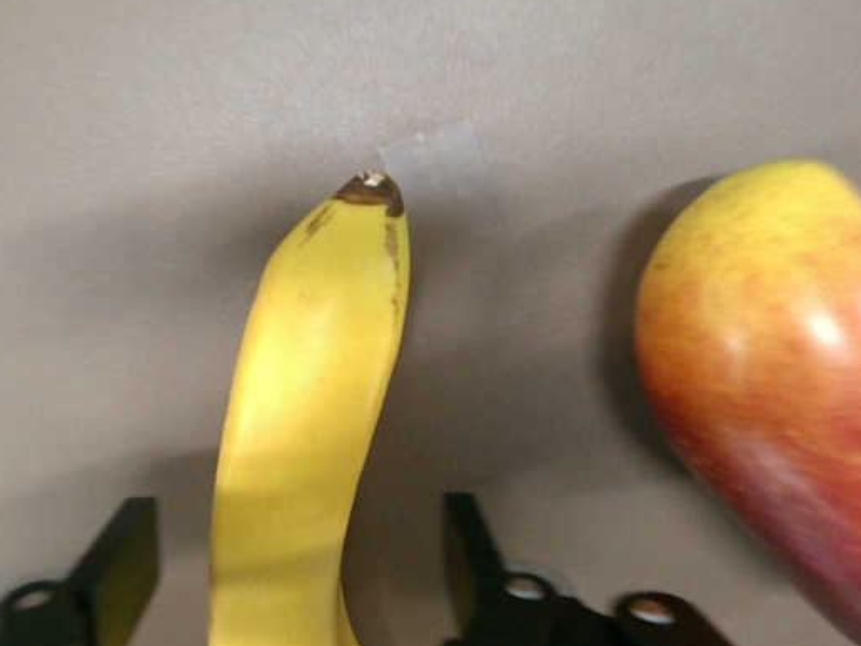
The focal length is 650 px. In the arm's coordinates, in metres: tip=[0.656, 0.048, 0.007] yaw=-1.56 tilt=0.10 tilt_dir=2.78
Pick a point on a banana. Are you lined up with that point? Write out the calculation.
Banana: pixel (304, 454)
Spot straight below the gripper: (301, 522)
Gap right in the picture ≈ 0.003 m
Gap up in the picture ≈ 0.029 m
Picture right, in the arm's axes = (cos(yaw), sin(yaw)) = (cos(-1.56), sin(-1.56)) = (0.011, -1.000)
Picture up, in the arm's axes = (-sin(yaw), cos(yaw)) = (1.000, 0.011)
Move = gap right × picture right + gap up × picture up = 0.003 × (0.011, -1.000) + 0.029 × (1.000, 0.011) = (0.029, -0.003) m
Goal = tip + move = (0.656, 0.048) + (0.029, -0.003) = (0.685, 0.045) m
Length of the move = √(0.029² + (-0.003)²) = 0.029 m
Lined up (within 0.02 m)? 0.029 ≥ 0.02, so no
